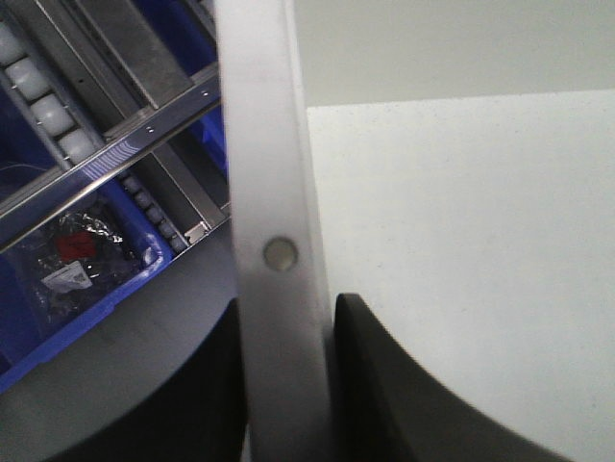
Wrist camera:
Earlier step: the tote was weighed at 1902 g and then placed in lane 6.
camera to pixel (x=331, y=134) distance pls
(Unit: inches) 12.2
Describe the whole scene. A pale, blurry vertical bar with a dark part at its lower end runs down the middle of the view, close to the camera. On the left are metal rails, rows of light-coloured rollers and a blue container with a few things in it. The right side is mostly a plain, light-coloured surface.
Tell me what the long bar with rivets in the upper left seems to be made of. It seems to be made of metal.
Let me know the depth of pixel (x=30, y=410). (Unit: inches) 41.5
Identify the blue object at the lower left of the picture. It looks like a blue bin or tray with some items inside it.
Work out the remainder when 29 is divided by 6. The remainder is 5.
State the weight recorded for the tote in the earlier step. The tote was weighed at 1902 g.
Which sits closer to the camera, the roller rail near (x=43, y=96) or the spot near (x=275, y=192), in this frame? spot near (x=275, y=192)
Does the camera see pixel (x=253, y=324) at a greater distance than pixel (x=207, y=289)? no
